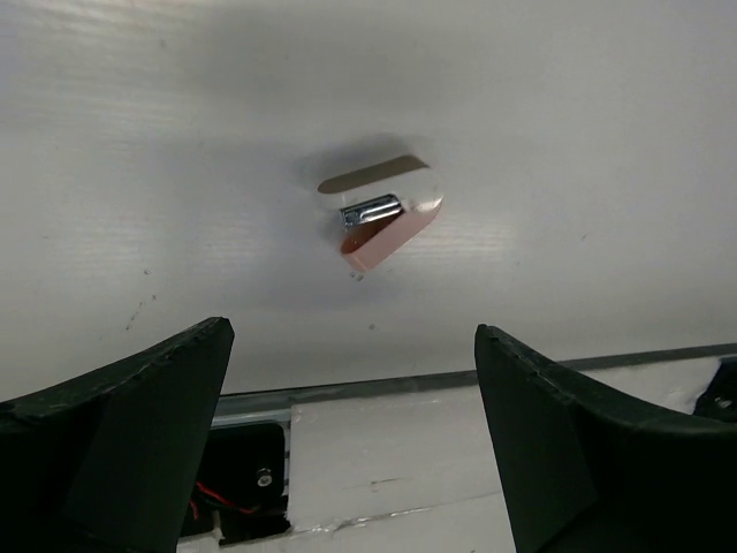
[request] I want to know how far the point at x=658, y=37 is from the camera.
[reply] approx. 25.9 cm
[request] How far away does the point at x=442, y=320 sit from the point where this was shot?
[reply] approx. 31.4 cm
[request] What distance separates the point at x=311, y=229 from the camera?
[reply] approx. 25.6 cm
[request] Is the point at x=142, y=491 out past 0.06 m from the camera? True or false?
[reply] true
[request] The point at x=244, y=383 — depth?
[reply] approx. 29.3 cm
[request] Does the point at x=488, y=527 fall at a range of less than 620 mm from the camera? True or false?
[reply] true
